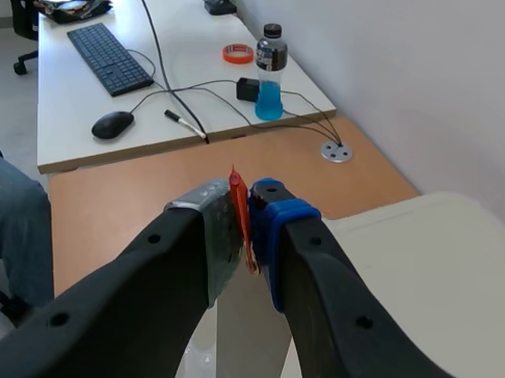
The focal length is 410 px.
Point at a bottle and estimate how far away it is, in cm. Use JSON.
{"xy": [272, 49], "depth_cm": 85.2}
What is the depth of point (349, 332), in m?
0.063
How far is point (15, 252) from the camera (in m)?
1.113
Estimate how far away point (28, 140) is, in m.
1.836
